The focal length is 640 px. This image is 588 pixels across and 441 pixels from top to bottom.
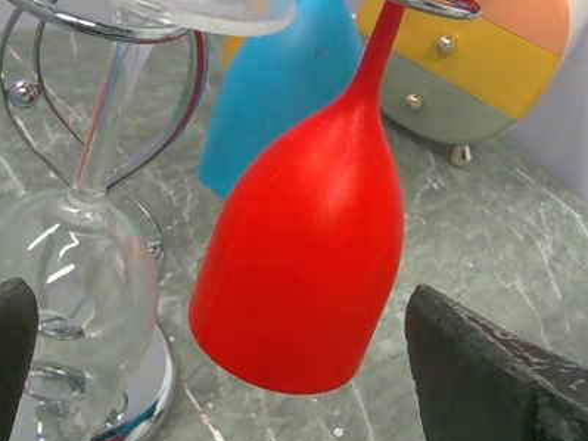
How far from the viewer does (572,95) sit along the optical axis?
0.86 m

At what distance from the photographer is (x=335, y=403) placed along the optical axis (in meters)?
0.49

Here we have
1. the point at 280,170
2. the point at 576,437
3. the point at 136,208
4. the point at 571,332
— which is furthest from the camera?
the point at 571,332

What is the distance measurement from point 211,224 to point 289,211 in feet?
1.18

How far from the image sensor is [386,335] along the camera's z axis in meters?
0.56

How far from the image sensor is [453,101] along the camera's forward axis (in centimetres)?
74.5

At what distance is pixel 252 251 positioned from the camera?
0.789 ft

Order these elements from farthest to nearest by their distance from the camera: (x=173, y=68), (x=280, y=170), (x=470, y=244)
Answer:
(x=173, y=68) → (x=470, y=244) → (x=280, y=170)

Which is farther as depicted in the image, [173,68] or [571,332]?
[173,68]

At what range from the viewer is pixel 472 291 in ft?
2.07

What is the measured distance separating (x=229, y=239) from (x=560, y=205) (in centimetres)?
66.3

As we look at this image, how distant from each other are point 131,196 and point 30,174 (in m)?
0.09

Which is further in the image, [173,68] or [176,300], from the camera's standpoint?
[173,68]

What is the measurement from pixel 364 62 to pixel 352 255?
69 millimetres

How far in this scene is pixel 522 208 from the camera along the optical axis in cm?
77.6

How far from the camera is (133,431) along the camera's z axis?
0.40 meters

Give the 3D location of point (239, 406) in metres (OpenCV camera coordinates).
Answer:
(-0.040, 0.134, 0.456)

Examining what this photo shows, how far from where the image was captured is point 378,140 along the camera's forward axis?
23.6 centimetres

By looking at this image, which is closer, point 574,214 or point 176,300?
point 176,300

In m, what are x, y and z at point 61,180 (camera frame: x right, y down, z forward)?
(-0.211, -0.036, 0.562)

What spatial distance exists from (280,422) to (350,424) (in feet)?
0.18

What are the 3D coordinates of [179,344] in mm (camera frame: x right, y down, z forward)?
(-88, 94, 477)

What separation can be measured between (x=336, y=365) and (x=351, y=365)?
0.01 metres
